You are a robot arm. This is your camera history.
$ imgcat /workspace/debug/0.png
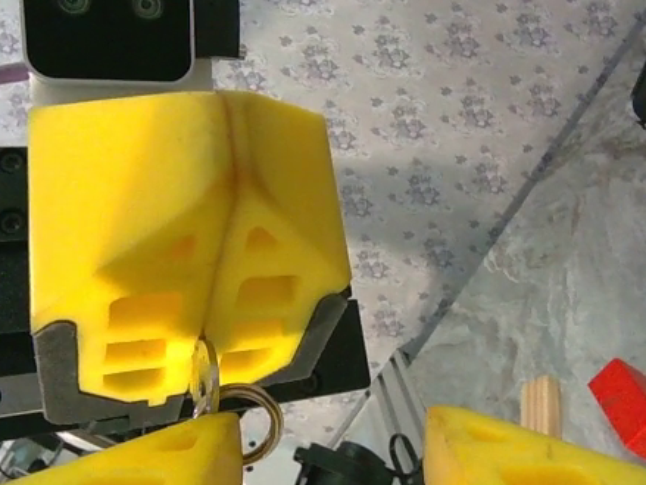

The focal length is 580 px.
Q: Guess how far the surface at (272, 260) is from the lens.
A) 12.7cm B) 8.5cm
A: B
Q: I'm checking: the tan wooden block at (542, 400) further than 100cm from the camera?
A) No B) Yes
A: A
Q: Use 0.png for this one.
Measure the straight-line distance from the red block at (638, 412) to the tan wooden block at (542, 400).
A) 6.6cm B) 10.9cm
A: B
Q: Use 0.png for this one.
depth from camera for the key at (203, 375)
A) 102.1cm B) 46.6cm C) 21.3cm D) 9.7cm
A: D
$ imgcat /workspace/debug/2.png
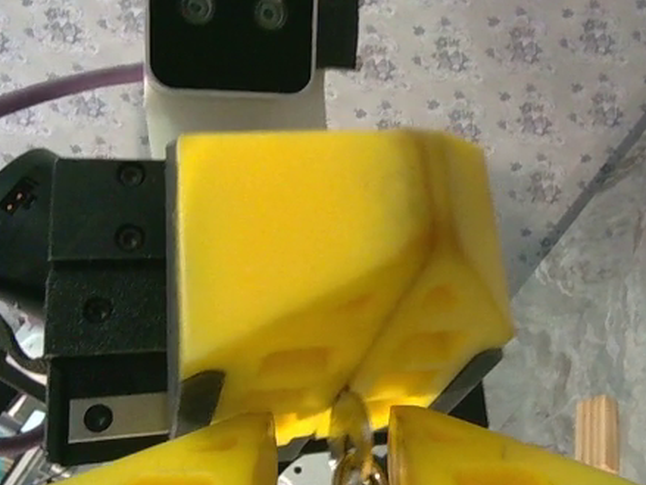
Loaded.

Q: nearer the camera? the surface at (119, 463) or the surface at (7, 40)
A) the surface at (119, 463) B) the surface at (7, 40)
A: A
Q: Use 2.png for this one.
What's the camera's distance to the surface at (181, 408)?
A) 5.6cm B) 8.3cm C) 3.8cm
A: B
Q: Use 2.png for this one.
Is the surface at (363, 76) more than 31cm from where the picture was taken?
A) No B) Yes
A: B
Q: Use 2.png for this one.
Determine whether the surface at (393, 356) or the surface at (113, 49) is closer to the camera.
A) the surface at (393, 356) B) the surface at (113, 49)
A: A
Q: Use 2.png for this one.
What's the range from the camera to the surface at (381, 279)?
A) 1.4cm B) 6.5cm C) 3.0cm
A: B
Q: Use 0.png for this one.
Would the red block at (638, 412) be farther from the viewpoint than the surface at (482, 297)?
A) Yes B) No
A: B
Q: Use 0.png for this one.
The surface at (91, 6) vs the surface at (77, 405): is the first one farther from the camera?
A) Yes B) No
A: A
